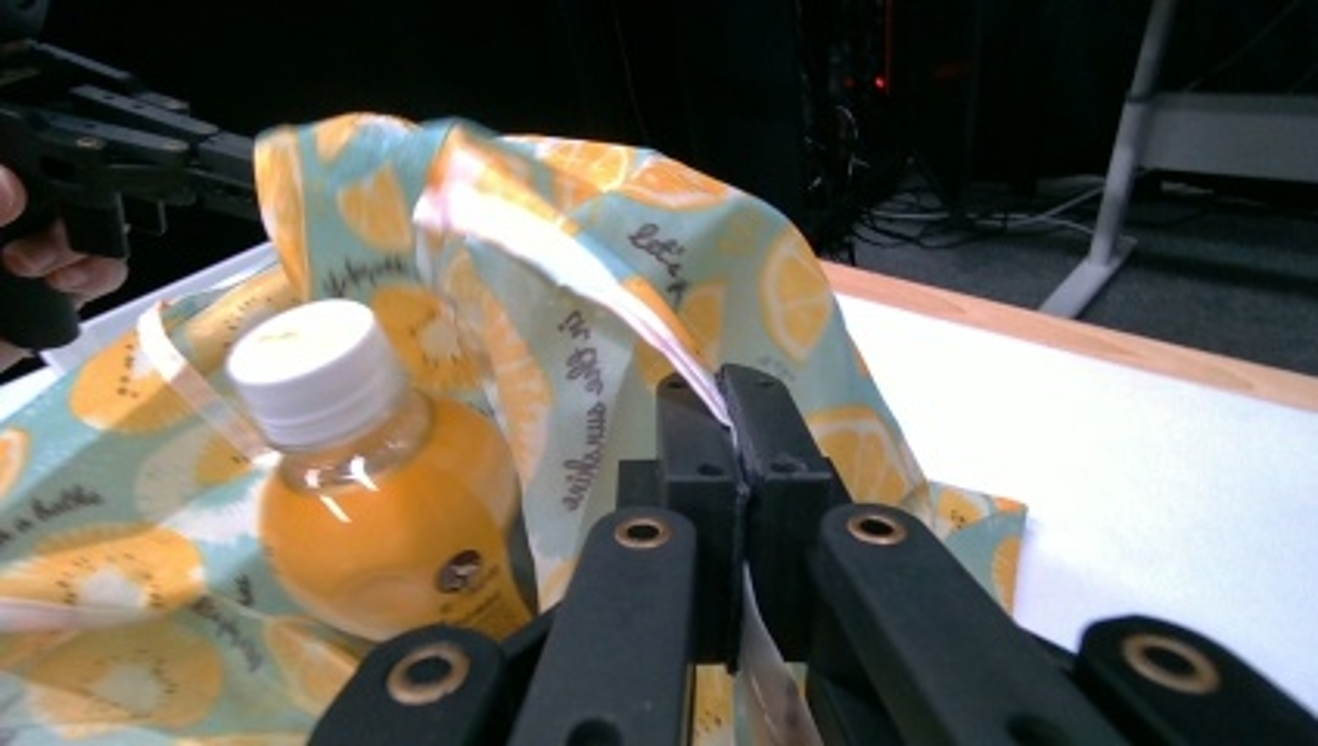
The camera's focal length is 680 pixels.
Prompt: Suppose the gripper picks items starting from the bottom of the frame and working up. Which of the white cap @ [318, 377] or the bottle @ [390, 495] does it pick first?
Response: the bottle

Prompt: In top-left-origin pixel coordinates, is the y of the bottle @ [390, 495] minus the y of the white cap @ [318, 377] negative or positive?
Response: positive

